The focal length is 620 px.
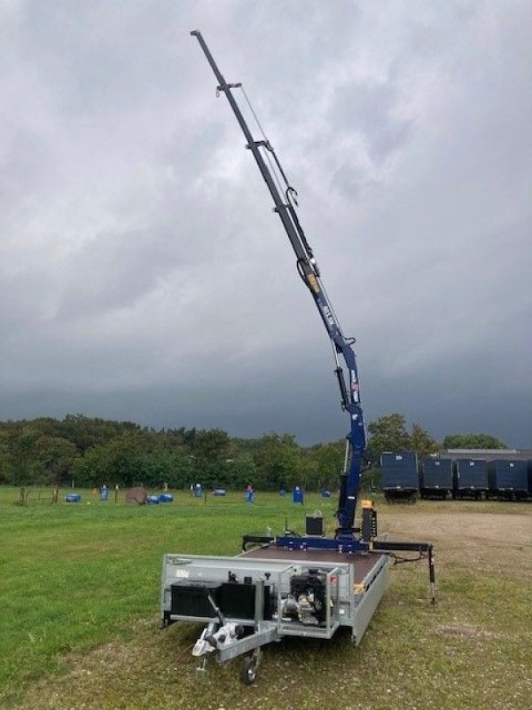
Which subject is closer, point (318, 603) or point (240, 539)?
point (318, 603)

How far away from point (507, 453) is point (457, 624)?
226 ft

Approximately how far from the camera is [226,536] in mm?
17844

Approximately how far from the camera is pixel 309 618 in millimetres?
6051

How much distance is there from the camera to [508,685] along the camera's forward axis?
19.7ft

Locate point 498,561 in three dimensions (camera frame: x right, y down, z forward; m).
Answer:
(5.25, 4.65, 13.95)

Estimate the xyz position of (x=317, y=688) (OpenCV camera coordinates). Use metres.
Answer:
(0.49, 3.13, 5.83)

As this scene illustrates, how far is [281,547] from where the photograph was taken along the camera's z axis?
416 inches

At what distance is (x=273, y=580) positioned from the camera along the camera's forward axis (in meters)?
6.29

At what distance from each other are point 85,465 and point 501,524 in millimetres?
57144

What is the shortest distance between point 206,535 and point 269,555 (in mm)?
9126

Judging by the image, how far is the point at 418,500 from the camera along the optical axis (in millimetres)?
41188

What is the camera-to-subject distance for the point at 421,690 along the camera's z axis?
19.1ft

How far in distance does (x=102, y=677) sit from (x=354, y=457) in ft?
25.9

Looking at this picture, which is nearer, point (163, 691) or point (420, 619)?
point (163, 691)

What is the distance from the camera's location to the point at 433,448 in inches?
2355

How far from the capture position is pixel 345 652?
6.79m

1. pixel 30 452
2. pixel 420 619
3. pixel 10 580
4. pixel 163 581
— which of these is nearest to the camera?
pixel 163 581

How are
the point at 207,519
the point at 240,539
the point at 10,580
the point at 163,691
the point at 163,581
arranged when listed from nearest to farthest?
1. the point at 163,691
2. the point at 163,581
3. the point at 10,580
4. the point at 240,539
5. the point at 207,519

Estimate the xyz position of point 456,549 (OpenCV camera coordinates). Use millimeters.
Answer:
(4902, 5016, 15953)

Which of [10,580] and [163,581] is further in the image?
[10,580]

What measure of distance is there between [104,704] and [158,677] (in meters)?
0.73

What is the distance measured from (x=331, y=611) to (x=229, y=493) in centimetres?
5441
